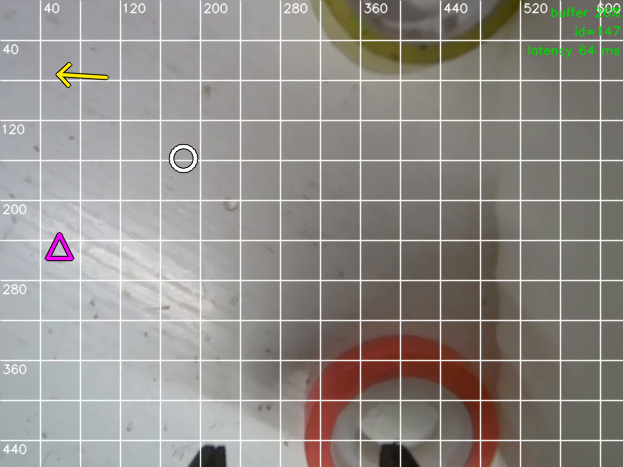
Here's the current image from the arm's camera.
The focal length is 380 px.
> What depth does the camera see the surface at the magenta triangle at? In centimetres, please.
9 cm
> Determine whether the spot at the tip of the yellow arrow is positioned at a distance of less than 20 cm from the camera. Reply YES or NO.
YES
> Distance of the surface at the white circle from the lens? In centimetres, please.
9 cm
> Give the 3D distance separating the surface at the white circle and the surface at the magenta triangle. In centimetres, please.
4 cm
